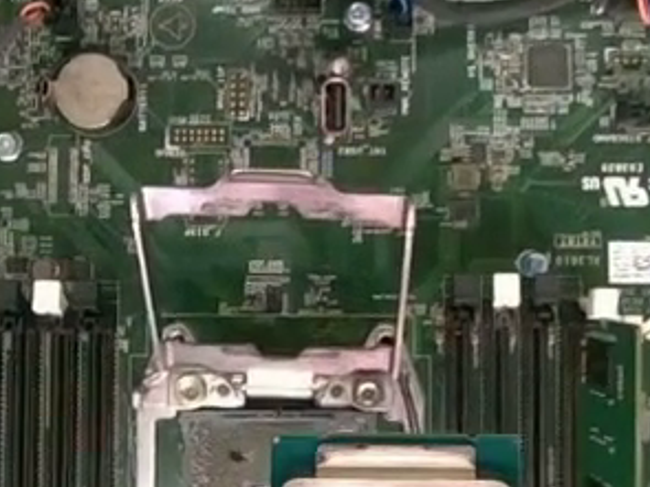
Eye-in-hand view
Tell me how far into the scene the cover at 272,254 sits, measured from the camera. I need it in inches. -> around 9 inches
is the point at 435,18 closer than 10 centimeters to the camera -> no
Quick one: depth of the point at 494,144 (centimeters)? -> around 23 centimeters
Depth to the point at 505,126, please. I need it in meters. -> around 0.23 meters
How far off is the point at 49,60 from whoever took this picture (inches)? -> around 9 inches
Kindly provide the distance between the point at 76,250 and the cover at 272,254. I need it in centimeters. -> around 5 centimeters
